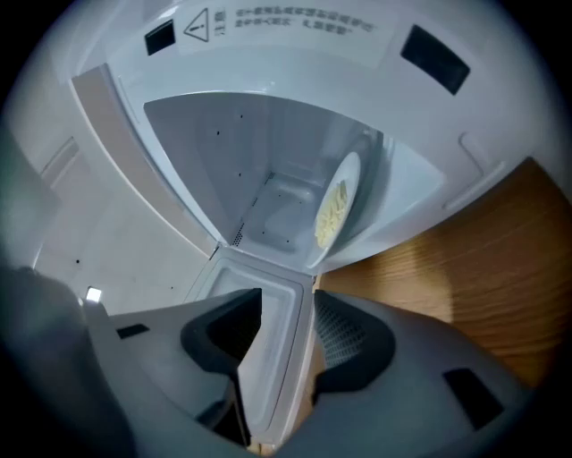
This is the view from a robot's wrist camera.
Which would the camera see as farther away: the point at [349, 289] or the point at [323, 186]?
The point at [323, 186].

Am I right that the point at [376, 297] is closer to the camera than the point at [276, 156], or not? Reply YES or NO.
YES.

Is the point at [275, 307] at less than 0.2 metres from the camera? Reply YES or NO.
NO.

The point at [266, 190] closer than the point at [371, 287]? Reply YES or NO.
NO.

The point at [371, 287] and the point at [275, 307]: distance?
0.187 metres.

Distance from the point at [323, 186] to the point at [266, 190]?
0.176 metres.

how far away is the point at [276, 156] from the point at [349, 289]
0.366 metres.

